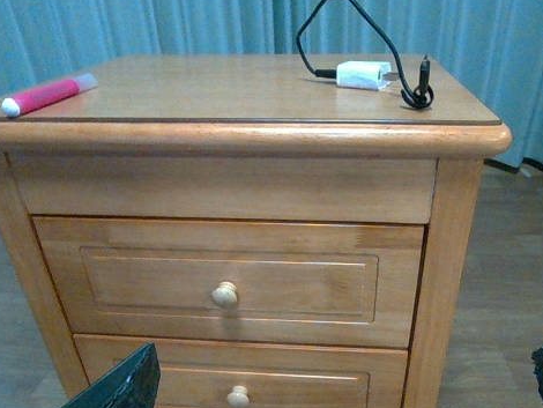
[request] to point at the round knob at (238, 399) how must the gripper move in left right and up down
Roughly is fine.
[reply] 80 mm left, then 330 mm down.
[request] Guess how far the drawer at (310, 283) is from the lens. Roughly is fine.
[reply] Around 443 mm.
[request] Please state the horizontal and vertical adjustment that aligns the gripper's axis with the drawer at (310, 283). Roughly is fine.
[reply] 1 mm left, then 179 mm down.
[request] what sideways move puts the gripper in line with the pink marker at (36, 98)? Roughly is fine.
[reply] 238 mm left.
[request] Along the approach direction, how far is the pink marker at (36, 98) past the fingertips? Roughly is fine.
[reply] Around 330 mm.
